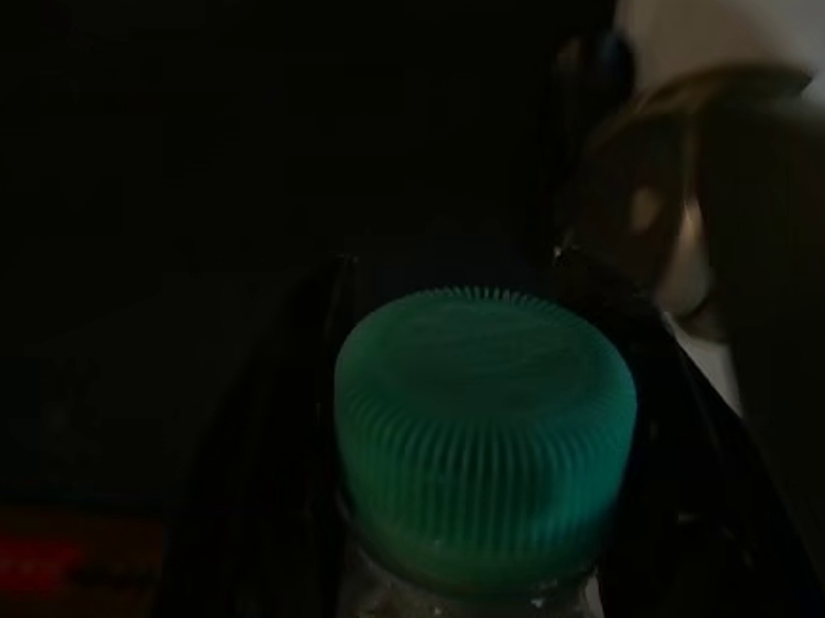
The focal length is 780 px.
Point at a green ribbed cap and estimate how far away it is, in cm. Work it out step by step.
Pixel: (487, 405)
Endpoints: (485, 289), (485, 590)
Size in pixels = 590 - 289 = 301 px
Physical size ≈ 2.8 cm
Depth = focal length * physical size / size in pixels = 780 * 2.8 / 301 = 7.3 cm
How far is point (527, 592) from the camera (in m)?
0.068
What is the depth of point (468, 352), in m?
0.072
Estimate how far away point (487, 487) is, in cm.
6.5
